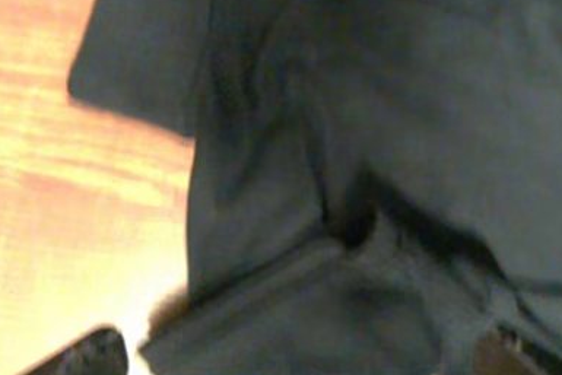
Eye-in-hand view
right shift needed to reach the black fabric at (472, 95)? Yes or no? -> yes
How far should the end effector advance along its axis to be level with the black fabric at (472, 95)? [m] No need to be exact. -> Roughly 0.18 m ahead of the tips.
